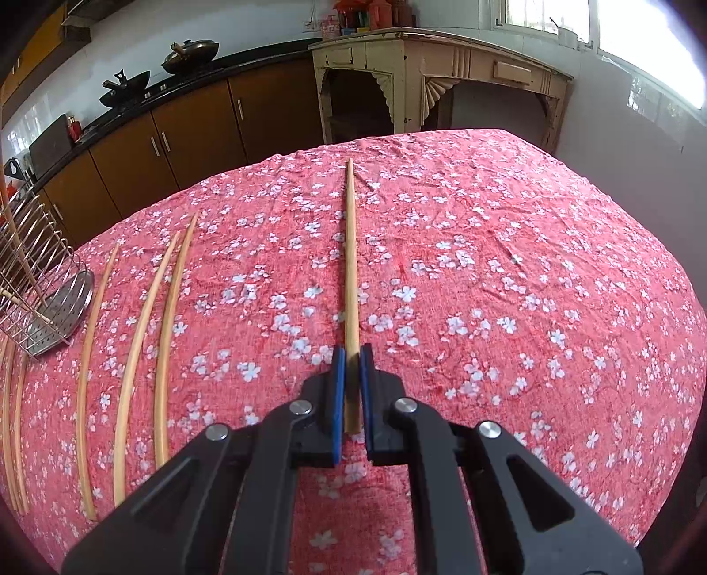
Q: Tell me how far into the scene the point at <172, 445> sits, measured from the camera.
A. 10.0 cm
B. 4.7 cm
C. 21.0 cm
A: A.
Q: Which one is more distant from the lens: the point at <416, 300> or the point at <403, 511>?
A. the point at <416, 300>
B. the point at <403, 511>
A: A.
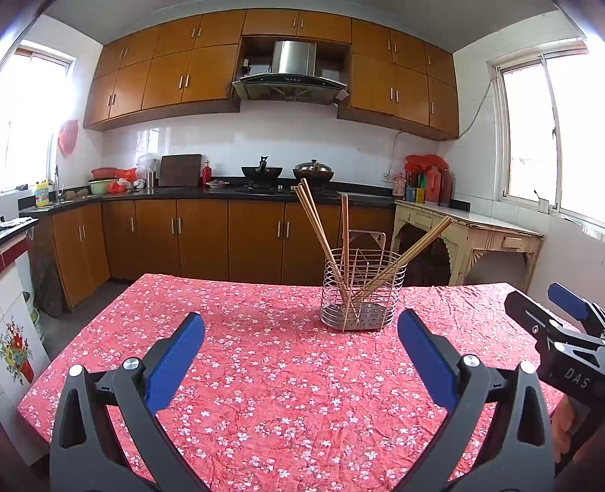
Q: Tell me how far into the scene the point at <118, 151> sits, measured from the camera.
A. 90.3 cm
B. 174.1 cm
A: B.
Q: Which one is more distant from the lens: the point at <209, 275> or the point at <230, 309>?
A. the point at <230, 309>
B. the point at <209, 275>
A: B.
